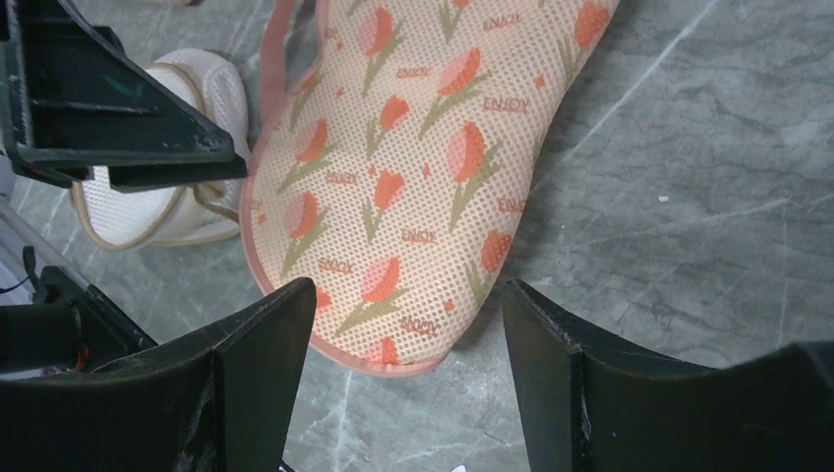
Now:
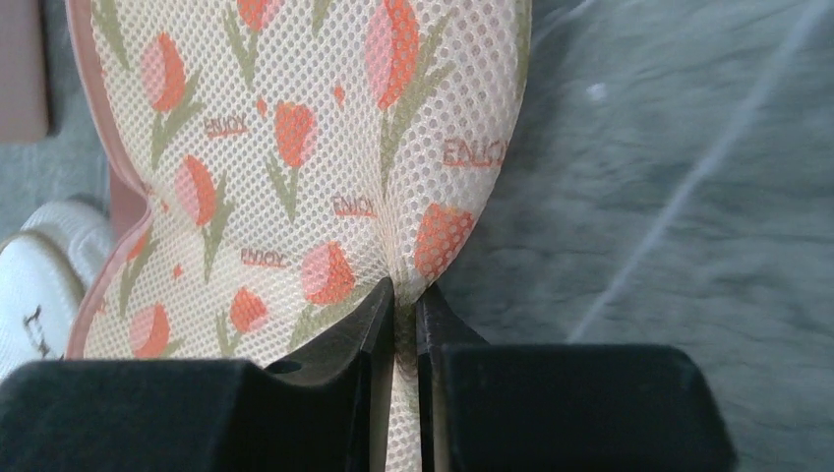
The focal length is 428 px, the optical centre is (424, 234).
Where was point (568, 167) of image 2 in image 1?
[611, 31]
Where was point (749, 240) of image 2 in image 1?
[701, 69]
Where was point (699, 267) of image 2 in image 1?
[673, 84]
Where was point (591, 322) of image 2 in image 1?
[608, 118]
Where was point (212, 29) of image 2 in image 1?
out of view
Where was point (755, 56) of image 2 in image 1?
out of view
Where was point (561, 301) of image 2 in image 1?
[591, 107]
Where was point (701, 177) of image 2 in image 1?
[682, 37]
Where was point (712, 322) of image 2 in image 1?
[675, 113]
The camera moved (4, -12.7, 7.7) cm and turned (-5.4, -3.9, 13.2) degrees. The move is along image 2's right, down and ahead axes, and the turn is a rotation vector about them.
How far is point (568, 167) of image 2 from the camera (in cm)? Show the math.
Same point in image 1: (611, 31)
Lens distortion: small
Corrected for the turn = (611, 31) rotated by (5.4, 3.9, -13.2) degrees = (597, -73)
Disparity in y = -73 - 167 = -240 px
Pixels from centre = -73 - 234 = -307 px
Depth = (focal length × move down - pixels from centre × move ahead) / disparity = (428 × (-12.7) - (-307) × 7.7) / (-240) = (-5435.6 - (-2363.9)) / (-240) = -3071.7 / (-240) = 12.8 cm
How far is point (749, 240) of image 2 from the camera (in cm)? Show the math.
Same point in image 1: (701, 69)
Lens distortion: small
Corrected for the turn = (701, 69) rotated by (5.4, 3.9, -13.2) degrees = (704, -58)
Disparity in y = -58 - 240 = -298 px
Pixels from centre = -58 - 234 = -292 px
Depth = (focal length × move down - pixels from centre × move ahead) / disparity = (428 × (-12.7) - (-292) × 7.7) / (-298) = (-5435.6 - (-2248.4)) / (-298) = -3187.2 / (-298) = 10.7 cm
